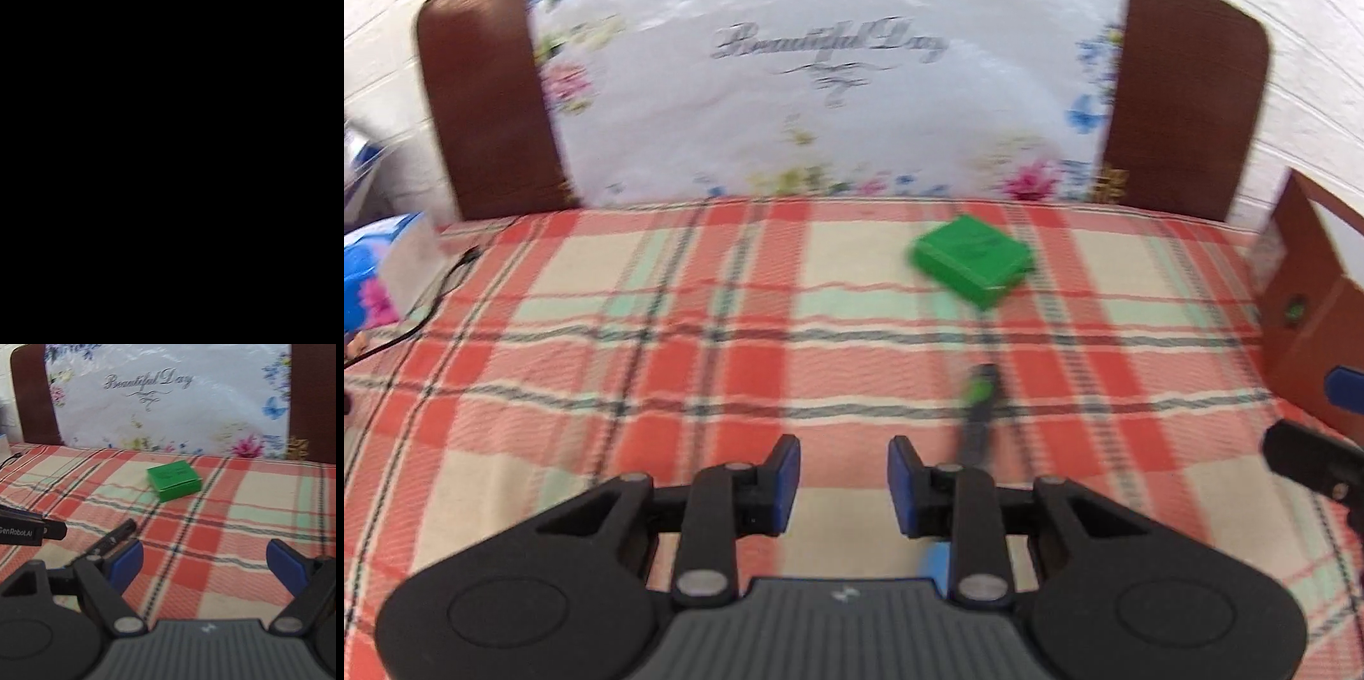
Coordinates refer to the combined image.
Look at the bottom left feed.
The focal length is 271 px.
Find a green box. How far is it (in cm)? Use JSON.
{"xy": [174, 480], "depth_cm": 34.0}
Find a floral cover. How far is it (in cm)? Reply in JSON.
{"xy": [165, 387], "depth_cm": 42.1}
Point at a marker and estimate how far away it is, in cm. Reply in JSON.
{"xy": [116, 537], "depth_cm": 27.1}
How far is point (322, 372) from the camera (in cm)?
34.9
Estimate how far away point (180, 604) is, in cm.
21.1
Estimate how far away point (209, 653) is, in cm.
4.8
